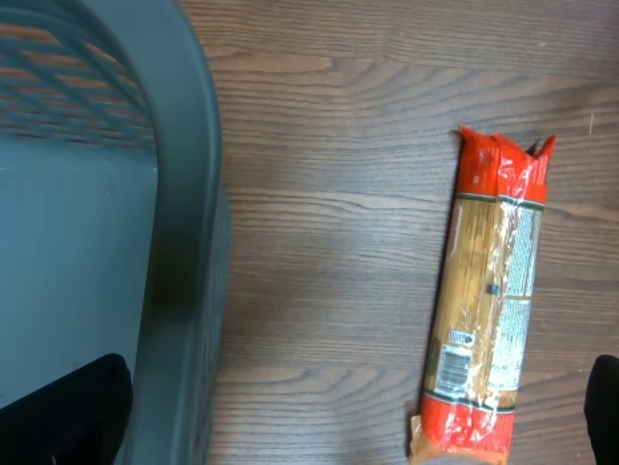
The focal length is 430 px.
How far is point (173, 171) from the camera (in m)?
0.13
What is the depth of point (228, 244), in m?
0.39
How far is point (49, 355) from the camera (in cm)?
35.9
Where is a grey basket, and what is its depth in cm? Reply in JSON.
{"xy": [76, 205], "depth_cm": 36.1}
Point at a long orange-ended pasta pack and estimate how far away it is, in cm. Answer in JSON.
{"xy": [463, 423], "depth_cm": 37.7}
